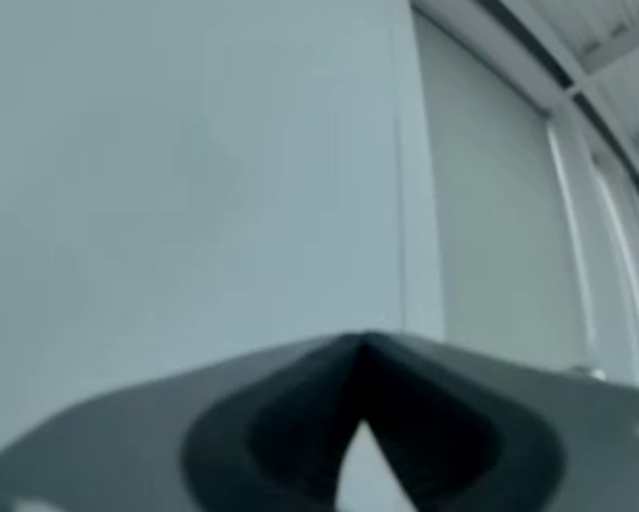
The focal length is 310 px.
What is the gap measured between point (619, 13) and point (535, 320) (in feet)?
6.723

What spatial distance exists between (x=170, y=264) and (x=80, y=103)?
8.67 inches

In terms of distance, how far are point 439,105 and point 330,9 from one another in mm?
597

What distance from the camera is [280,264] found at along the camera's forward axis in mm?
401

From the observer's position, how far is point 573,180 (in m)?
1.565

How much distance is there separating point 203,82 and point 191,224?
20.5 cm

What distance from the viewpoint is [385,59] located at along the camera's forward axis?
0.606 metres

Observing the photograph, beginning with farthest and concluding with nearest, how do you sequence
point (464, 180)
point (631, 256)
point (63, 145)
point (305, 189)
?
point (631, 256) → point (464, 180) → point (305, 189) → point (63, 145)

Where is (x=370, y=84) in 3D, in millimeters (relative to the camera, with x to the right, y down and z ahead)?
(99, -340, 559)

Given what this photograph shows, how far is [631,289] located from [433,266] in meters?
2.545

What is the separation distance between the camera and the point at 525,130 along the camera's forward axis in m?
1.447

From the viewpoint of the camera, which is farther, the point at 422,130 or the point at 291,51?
the point at 422,130

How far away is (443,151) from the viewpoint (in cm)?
92.1

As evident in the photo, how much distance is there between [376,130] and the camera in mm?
540

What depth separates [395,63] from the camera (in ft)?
2.042

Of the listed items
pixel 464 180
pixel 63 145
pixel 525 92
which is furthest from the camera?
pixel 525 92

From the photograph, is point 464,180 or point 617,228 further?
point 617,228

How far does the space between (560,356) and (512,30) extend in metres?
1.750

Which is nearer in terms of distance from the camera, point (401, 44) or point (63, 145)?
point (63, 145)

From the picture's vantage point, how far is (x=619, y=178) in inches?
81.04

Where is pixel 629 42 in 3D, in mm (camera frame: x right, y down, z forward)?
(2040, -1282, 1163)

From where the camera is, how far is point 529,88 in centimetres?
152.6

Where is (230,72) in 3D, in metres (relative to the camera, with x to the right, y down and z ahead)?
(-0.139, -0.265, 0.409)
